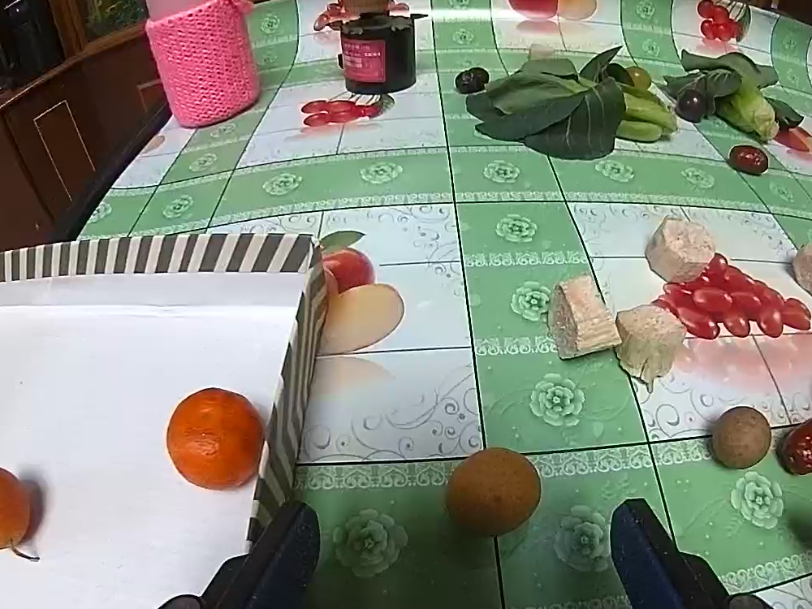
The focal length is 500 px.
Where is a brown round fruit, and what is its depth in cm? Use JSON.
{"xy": [493, 490], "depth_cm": 13.6}
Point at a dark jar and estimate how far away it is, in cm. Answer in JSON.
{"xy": [377, 46], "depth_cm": 30.3}
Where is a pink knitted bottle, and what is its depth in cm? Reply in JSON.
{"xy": [200, 34], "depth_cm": 25.7}
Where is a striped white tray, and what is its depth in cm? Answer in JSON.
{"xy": [140, 257], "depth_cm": 17.5}
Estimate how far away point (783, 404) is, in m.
0.177
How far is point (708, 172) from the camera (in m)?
0.278
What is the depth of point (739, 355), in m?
0.191
